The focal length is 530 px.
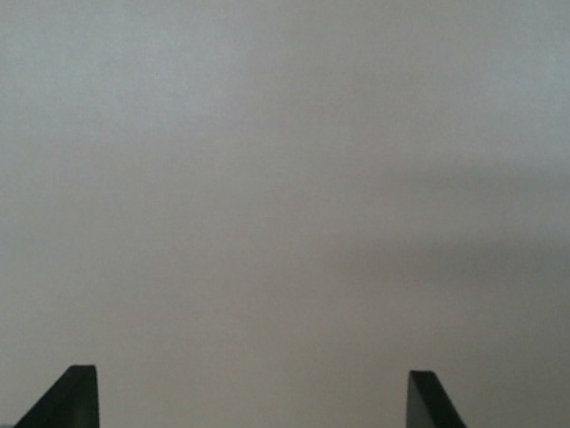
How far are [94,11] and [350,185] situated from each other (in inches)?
13.72

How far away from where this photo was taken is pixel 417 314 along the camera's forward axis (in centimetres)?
63.2

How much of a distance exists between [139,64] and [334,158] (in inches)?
9.65

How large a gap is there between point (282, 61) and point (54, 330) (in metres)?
0.427

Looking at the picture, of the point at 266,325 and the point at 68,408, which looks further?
the point at 266,325

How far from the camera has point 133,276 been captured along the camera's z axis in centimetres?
63.6

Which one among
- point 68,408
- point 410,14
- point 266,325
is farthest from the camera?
point 266,325

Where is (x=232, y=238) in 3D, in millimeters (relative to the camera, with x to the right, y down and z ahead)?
(-62, 28, 622)

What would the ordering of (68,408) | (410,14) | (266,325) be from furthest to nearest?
(266,325), (410,14), (68,408)

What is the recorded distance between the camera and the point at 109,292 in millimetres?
640

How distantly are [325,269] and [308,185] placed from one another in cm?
10.2

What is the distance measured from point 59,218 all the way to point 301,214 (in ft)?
0.948

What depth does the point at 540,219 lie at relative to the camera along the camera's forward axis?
606mm

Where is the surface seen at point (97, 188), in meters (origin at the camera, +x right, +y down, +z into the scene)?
(-0.221, -0.031, 0.617)

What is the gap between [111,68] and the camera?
59.0 centimetres

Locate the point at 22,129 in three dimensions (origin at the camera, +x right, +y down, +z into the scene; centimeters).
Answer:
(-30.5, -9.8, 60.6)

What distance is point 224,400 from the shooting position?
0.661m

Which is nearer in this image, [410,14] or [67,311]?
[410,14]

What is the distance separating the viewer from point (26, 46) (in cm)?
58.8

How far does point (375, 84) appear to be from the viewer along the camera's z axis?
584 mm

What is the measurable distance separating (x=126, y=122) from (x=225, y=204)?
147mm

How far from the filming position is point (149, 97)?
0.595 meters

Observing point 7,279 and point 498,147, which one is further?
point 7,279
